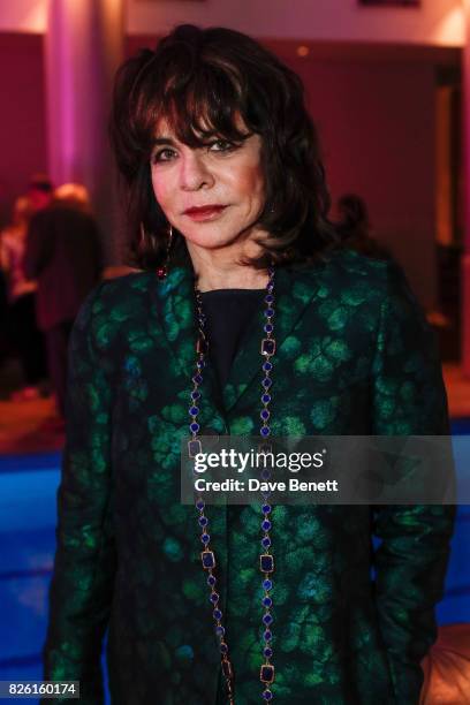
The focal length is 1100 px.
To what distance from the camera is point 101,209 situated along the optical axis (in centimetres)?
603

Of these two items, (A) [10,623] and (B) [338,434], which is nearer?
(B) [338,434]

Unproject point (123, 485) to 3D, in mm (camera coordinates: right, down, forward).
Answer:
(-127, 152, 1252)

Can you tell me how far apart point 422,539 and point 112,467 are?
1.20 feet

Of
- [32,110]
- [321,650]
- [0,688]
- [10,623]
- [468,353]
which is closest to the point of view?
[321,650]

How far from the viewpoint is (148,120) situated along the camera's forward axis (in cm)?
124

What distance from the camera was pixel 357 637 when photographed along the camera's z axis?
1.21 metres

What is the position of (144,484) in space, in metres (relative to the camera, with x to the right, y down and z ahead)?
(-0.10, 0.15, 1.23)

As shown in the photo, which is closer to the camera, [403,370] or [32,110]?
[403,370]

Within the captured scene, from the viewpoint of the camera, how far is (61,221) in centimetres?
551

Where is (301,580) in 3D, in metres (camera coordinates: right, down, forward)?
(0.07, 0.24, 1.18)

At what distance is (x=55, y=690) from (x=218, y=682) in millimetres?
226

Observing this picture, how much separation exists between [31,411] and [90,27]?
86.8 inches

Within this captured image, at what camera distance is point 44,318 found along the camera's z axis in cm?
560

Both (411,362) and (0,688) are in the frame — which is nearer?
(411,362)

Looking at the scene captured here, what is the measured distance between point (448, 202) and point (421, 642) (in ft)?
36.5

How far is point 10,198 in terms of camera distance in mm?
10891

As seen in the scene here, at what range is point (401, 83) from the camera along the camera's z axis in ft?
36.7

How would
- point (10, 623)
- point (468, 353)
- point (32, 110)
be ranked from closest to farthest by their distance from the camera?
point (10, 623) → point (468, 353) → point (32, 110)

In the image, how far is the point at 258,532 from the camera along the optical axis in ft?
3.88

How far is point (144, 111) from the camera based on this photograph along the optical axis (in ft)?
4.08

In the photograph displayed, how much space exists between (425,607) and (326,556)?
0.50 feet

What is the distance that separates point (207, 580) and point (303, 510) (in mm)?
127
